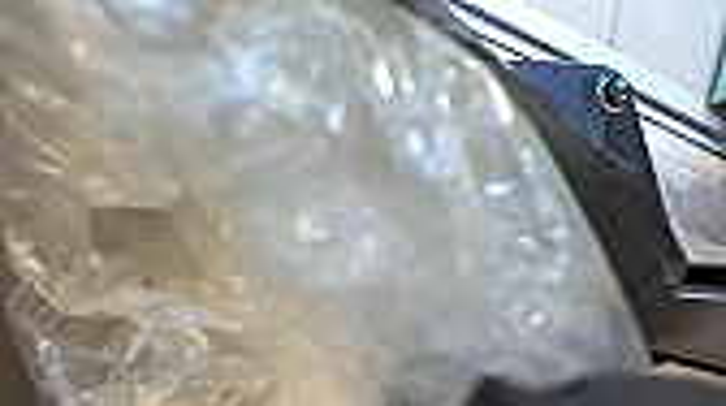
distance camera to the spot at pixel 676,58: 106.0 centimetres
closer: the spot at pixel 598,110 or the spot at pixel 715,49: the spot at pixel 598,110
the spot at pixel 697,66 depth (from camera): 107.1 centimetres
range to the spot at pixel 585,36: 98.6 centimetres
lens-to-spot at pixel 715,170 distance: 107.2 centimetres
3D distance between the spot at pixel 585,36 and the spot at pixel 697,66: 36.9 centimetres
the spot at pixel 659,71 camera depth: 104.3 centimetres
